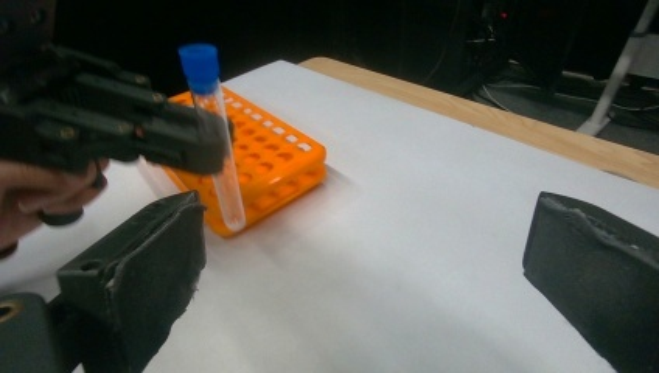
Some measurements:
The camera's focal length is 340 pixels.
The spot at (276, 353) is 0.0 cm above the tabletop.
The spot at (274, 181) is 4.5 cm above the tabletop.
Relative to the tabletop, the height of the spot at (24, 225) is 8.5 cm.
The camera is 22.7 cm above the tabletop.
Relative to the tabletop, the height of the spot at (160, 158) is 13.5 cm.
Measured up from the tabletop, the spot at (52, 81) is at 16.9 cm.
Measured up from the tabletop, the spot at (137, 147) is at 14.3 cm.
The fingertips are 14.9 cm off the tabletop.
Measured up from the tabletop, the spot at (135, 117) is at 14.3 cm.
